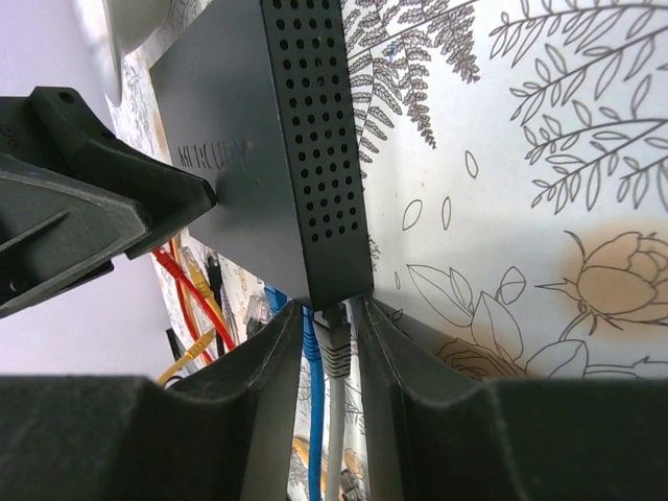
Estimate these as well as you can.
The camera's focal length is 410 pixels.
[INFO] point-to-point distance the surface at <91, 143>–the switch near <262, 157>: 12.1 cm
[INFO] Euclidean distance the surface at <238, 96> to the grey plug near <334, 338>: 8.9 cm
[INFO] the switch near <262, 157> distance from lens: 13.2 cm
